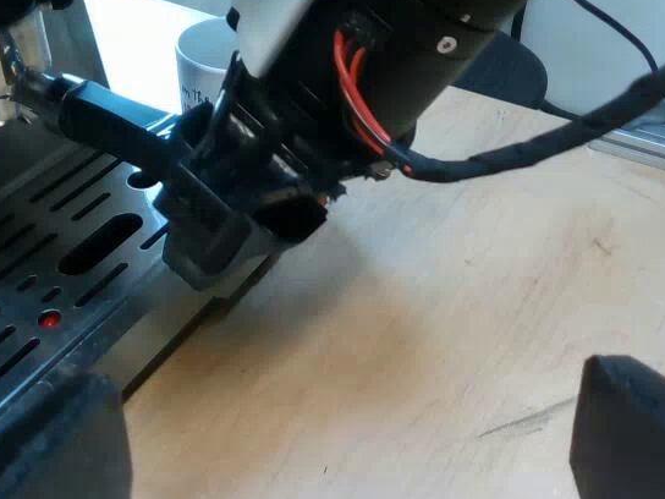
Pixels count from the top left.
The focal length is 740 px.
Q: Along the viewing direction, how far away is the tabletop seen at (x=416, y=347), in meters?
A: 0.433 meters
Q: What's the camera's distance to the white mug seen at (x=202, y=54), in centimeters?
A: 52.7 centimeters
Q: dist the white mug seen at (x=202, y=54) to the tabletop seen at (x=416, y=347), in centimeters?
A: 25.9 centimeters
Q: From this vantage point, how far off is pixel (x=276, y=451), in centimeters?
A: 37.6 centimeters
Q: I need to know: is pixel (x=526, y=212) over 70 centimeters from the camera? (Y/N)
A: N
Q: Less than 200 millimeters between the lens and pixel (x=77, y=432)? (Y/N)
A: Y
